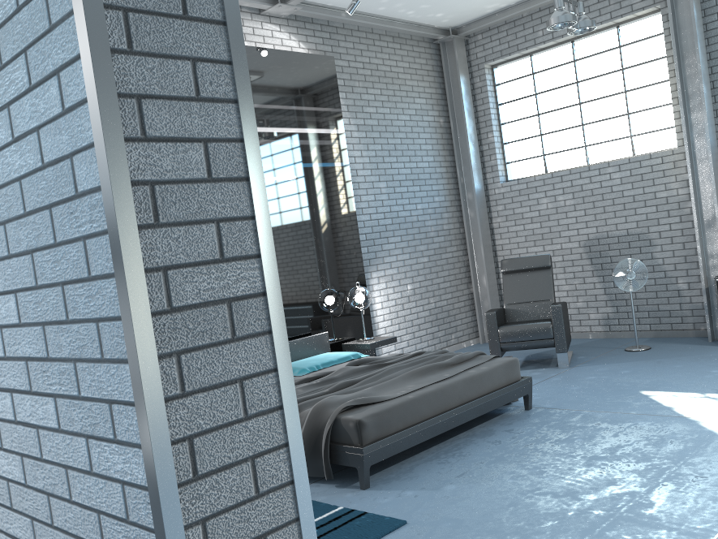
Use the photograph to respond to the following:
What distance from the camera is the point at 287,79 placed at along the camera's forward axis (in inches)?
284

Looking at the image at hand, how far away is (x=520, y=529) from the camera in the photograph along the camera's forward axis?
3419mm

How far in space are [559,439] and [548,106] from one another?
5171 millimetres

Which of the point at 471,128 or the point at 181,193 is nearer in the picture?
the point at 181,193

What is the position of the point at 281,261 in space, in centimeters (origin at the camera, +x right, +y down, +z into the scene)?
(-75, -7, 696)

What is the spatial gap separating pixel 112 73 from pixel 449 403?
13.4 feet

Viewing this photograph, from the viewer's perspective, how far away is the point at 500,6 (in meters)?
8.48

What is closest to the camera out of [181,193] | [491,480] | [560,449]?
[181,193]

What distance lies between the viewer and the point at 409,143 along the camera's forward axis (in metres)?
8.71

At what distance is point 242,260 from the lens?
131cm

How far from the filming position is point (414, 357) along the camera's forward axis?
5.85 m

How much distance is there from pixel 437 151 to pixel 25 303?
797cm

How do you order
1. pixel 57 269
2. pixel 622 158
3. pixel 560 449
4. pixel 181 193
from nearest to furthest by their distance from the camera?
pixel 181 193
pixel 57 269
pixel 560 449
pixel 622 158

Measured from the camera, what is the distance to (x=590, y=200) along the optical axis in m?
8.33

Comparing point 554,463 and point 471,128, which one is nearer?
point 554,463

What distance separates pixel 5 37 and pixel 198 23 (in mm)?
393

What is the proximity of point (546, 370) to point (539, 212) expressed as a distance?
8.10 ft

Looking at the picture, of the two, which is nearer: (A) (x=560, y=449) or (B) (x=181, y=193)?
(B) (x=181, y=193)

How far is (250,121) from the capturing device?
1.35m

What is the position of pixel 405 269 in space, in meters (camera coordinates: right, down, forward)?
(0.54, 0.01, 8.47)

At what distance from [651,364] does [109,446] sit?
6.22m

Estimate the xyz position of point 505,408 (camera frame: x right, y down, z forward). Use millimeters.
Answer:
(1177, 1115, 5760)

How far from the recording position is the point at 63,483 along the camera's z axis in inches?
56.5
